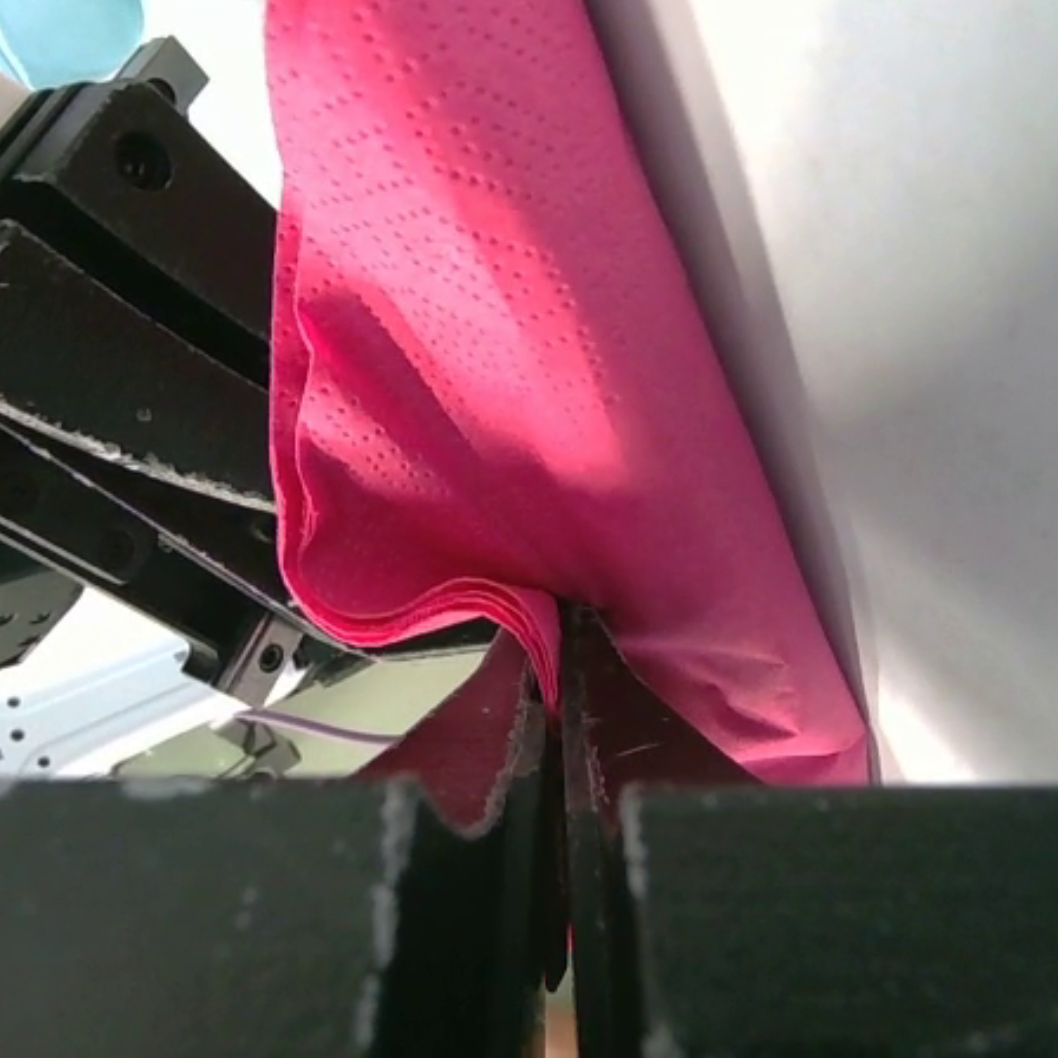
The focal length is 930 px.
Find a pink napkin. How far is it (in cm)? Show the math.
Location: (506, 430)
Edges: (275, 468), (693, 305)
Apparent span = sqrt((693 - 275)^2 + (468 - 305)^2) = 449 px
True span: about 6.0 cm
Depth = focal length * true span / apparent span = 930 * 6.0 / 449 = 12.4 cm
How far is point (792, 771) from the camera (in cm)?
16.0
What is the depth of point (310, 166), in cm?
9.7
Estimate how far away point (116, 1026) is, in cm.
2.9
